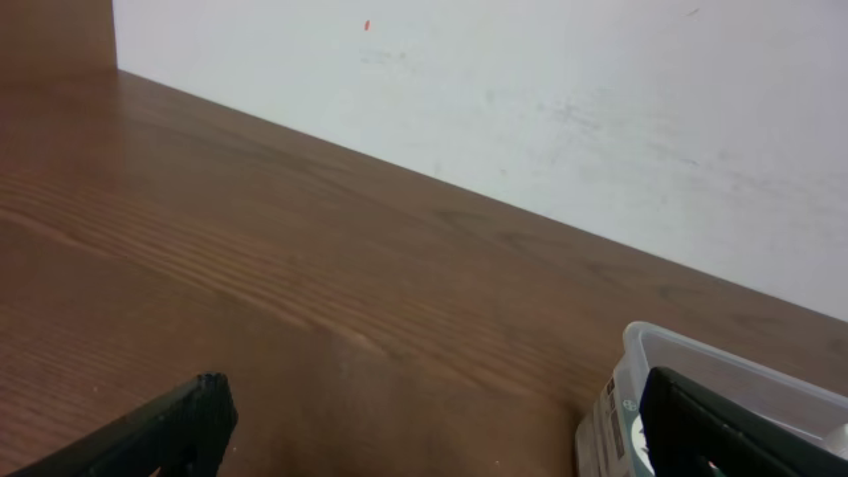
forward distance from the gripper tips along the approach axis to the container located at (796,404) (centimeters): 13.5
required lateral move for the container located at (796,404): right
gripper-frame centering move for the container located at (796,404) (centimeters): right: 24.4, down: 14.9
